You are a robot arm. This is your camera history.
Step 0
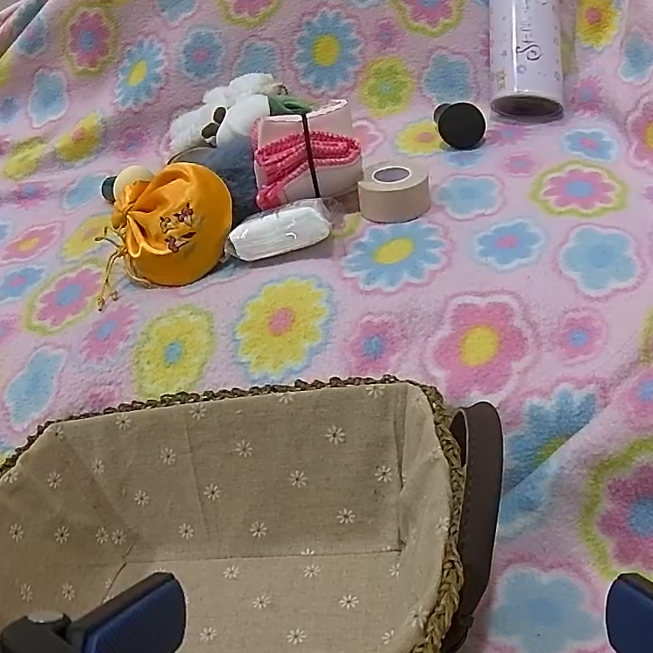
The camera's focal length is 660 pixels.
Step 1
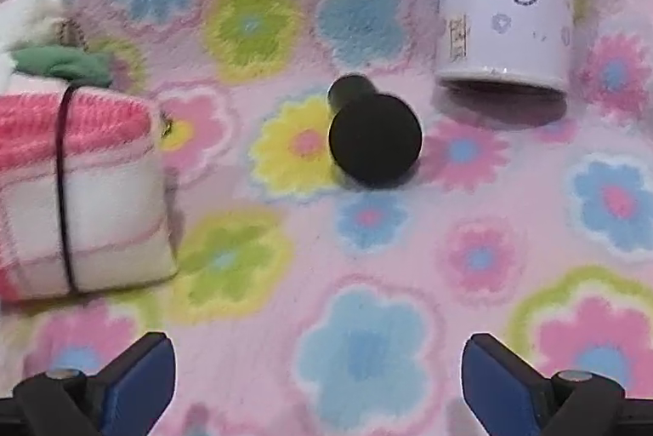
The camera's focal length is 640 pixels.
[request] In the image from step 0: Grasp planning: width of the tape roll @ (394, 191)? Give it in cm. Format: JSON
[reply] {"answer_cm": 4.7}
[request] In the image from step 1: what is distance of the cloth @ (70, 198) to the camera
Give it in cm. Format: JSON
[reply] {"answer_cm": 20.8}
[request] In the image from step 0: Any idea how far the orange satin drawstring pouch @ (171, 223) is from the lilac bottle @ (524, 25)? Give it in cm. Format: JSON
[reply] {"answer_cm": 33.3}
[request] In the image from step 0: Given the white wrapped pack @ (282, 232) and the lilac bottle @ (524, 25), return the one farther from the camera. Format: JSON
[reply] {"answer": "lilac bottle"}
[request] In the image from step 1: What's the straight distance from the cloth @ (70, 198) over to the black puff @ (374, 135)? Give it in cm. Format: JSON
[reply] {"answer_cm": 12.0}
